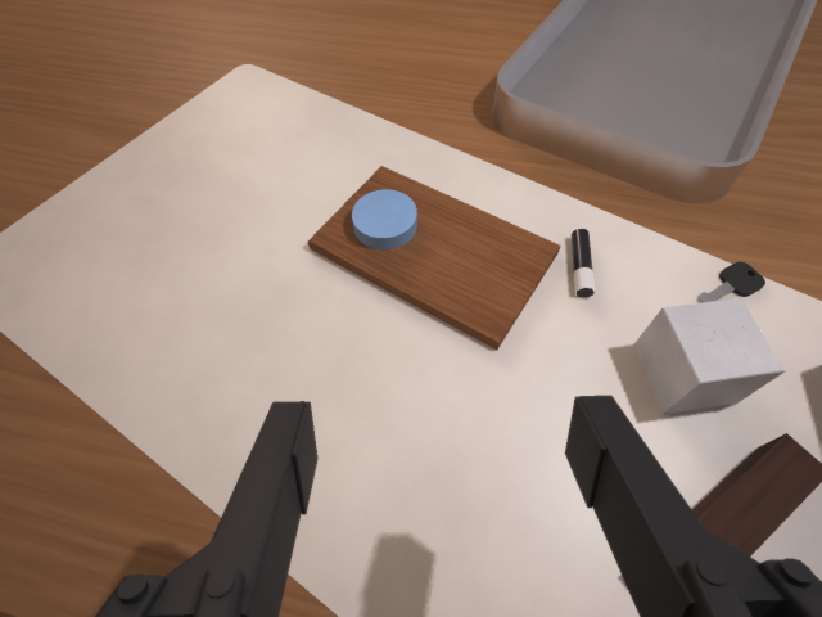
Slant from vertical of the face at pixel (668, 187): 0 deg
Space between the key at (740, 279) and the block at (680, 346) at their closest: 2.2 cm
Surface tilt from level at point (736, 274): 0 deg
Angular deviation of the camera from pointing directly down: 32 deg
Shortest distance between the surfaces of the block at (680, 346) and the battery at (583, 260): 3.4 cm
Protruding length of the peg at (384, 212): 1.1 cm
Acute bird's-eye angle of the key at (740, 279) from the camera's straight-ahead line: 65 deg
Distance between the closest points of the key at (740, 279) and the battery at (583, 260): 5.9 cm
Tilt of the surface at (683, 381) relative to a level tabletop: 90 deg
